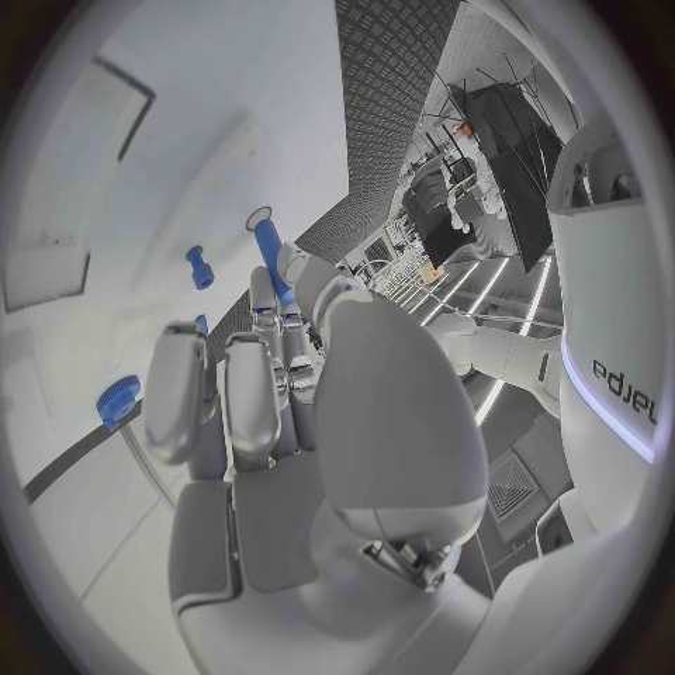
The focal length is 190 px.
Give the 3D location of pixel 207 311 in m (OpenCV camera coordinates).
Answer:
(-0.135, -0.022, 0.180)

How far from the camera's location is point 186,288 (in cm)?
11.8

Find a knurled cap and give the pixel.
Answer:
[117,401]

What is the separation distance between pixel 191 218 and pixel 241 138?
0.041 metres

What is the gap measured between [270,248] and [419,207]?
7.231 feet

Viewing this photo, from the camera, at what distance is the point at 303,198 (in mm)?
140

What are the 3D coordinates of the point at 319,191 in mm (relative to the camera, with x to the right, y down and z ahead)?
(-10, -103, 150)

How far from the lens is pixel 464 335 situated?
37.0cm

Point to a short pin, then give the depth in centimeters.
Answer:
[198,266], 9.6 centimeters

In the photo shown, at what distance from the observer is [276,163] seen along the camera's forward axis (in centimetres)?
8.7

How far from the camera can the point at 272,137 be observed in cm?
6.8

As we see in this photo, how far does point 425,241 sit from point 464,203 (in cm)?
116.6

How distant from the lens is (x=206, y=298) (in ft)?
0.514

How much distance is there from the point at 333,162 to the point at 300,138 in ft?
0.172

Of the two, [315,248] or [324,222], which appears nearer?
[324,222]

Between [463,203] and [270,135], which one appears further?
[463,203]

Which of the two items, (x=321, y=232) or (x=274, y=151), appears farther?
(x=321, y=232)

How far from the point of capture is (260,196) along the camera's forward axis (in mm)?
102

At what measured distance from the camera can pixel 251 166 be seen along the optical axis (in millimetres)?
76
